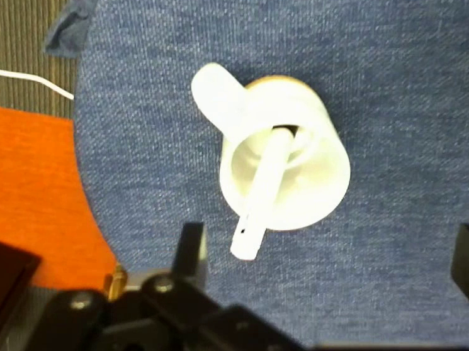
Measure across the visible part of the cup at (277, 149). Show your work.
Real size ~ 8.0 cm
Endpoints: (220, 164), (337, 135)
Apparent size = sqrt((337 - 220)**2 + (164 - 135)**2) = 121 px
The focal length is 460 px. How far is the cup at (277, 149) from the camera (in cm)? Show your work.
Distance = focal length * real size / apparent size = 460 * 8.0 / 121 = 30.4 cm
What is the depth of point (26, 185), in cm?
128.1
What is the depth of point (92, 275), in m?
1.487
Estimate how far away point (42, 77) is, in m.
1.106
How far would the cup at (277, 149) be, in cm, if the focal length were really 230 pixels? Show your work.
Distance = focal length * real size / apparent size = 230 * 8.0 / 121 = 15.2 cm
